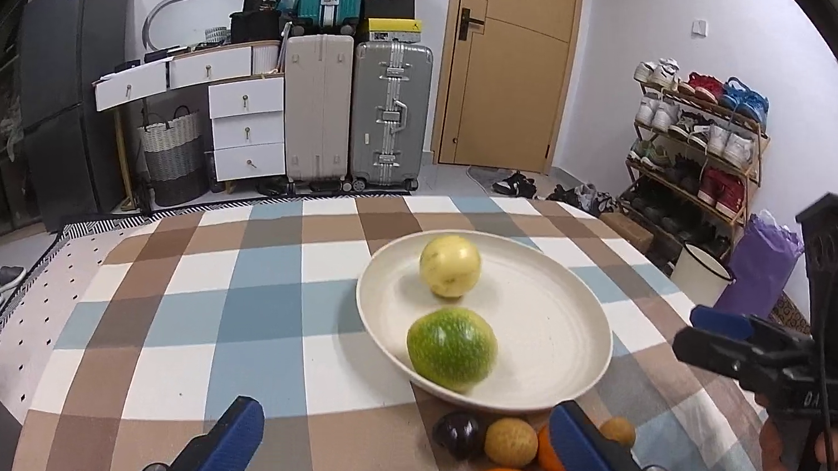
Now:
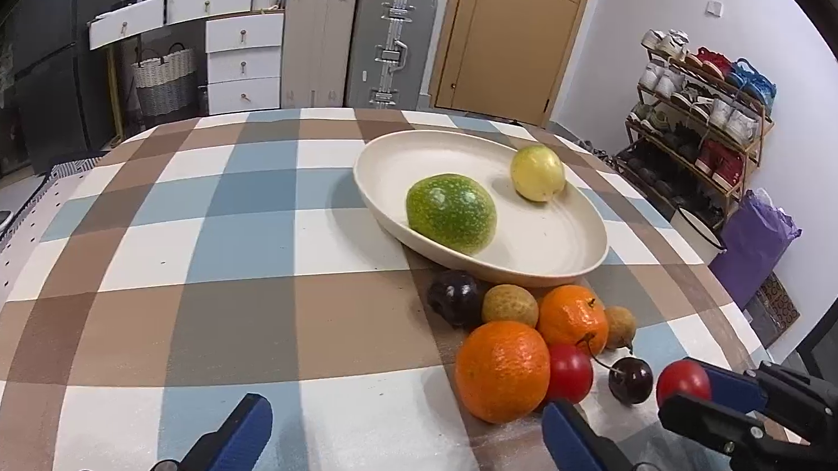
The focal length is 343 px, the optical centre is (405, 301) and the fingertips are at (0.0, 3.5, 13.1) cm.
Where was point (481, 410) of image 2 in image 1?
out of view
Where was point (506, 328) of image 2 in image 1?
out of view
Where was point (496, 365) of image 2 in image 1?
out of view
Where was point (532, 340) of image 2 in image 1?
out of view
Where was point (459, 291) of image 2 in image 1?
[462, 432]
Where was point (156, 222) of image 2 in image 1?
[168, 345]
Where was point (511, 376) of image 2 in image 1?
out of view
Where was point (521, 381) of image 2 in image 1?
out of view
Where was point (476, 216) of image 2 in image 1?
[475, 355]
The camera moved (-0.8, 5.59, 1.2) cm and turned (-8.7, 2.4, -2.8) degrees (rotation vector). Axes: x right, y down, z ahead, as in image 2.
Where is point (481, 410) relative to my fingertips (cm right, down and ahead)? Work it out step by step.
Match in image 1: out of view, so can't triangulate
Depth by eye ≈ 14.8 cm
Right of the camera ≈ 3.5 cm
Down from the camera ≈ 5.0 cm
From the fingertips = (right, down, depth) - fingertips = (3.5, 5.0, 14.8) - (0.0, 3.5, 13.1) = (3.5, 1.5, 1.7) cm
Between the fingers? no
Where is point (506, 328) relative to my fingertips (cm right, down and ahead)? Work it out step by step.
Match in image 1: out of view, so can't triangulate
Depth by eye ≈ 15.2 cm
Right of the camera ≈ 4.6 cm
Down from the camera ≈ 1.3 cm
From the fingertips = (right, down, depth) - fingertips = (4.6, 1.3, 15.2) - (0.0, 3.5, 13.1) = (4.6, -2.2, 2.1) cm
Between the fingers? no
